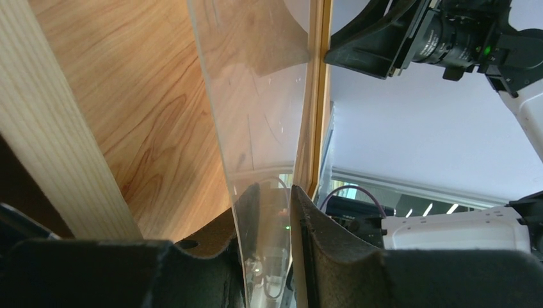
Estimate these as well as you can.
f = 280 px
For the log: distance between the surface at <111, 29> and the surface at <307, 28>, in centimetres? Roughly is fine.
25
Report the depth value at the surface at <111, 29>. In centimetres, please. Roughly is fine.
9
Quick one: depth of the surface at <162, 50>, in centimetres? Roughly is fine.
11
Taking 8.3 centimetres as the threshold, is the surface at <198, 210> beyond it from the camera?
yes
